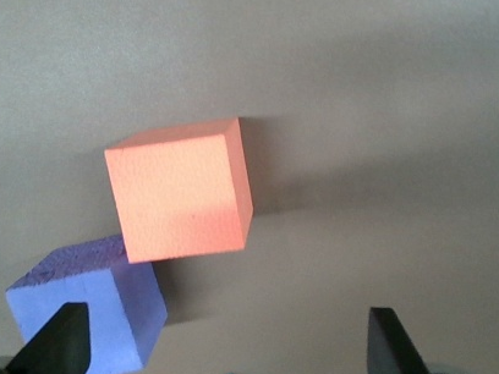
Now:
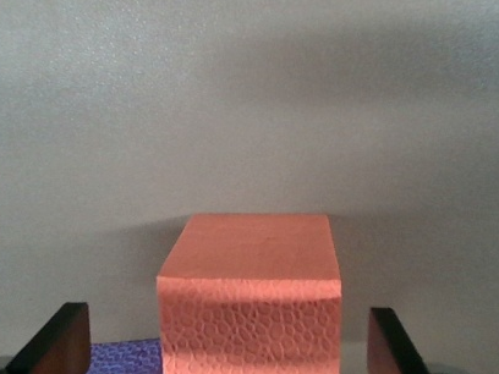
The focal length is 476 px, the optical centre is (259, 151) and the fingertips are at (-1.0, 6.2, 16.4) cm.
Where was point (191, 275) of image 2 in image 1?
[127, 147]
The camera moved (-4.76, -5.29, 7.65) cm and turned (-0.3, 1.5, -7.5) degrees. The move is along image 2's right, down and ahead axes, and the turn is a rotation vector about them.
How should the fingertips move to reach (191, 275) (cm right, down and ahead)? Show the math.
In image 1: (127, 147)
Lens distortion: small
Without the rotation = (127, 147) rotated by (0.3, -1.5, 7.5) degrees = (115, 126)
Disparity in y = 126 - 275 = -149 px
Pixels from centre = 126 - 151 = -25 px
Depth = (focal length · move down - pixels from centre · move ahead) / disparity = (476 · (-5.29) - (-25) · 7.65) / (-149) = (-2518.04 - (-191.25)) / (-149) = -2326.79 / (-149) = 15.6 cm
Right of the camera = (x - centre x) · depth / focal length = (191 - 259) · 15.6 / 476 = -2.2 cm
Down from the camera = (y - centre y) · depth / focal length = (275 - 151) · 15.6 / 476 = 4.1 cm
From the fingertips = (right, down, depth) - fingertips = (-2.2, 4.1, 15.6) - (-1.0, 6.2, 16.4) = (-1.2, -2.1, -0.8) cm
Between the fingers? no
